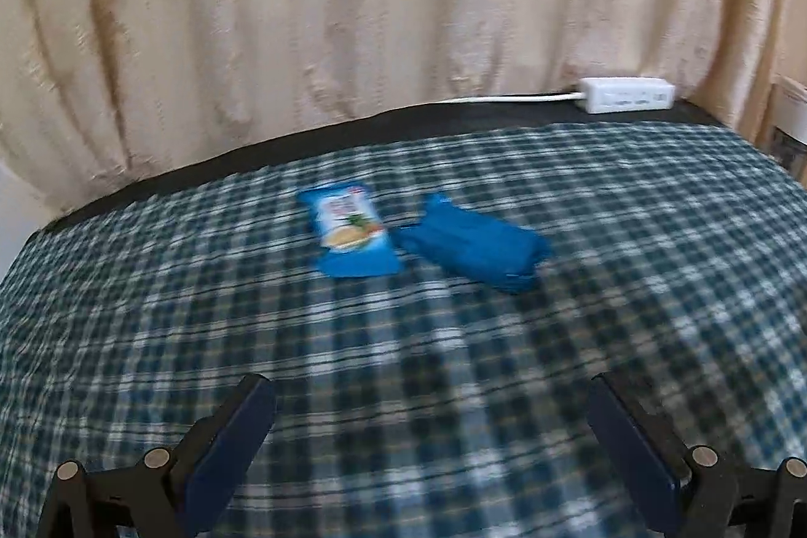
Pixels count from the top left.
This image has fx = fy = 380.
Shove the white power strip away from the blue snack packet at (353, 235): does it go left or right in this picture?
Right.

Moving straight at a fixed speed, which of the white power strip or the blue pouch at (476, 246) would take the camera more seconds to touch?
The white power strip.

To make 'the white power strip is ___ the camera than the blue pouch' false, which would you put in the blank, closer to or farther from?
Closer to.

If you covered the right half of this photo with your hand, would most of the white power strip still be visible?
No.

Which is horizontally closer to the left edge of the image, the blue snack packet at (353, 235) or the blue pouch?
The blue snack packet.

